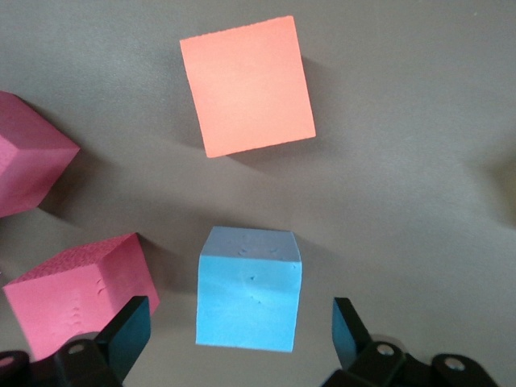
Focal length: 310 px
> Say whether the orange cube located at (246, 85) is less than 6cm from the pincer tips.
Nope
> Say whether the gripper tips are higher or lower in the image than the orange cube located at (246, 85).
Lower
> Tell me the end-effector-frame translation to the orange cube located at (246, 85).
Right: 0.3cm; up: 12.0cm; forward: 0.6cm
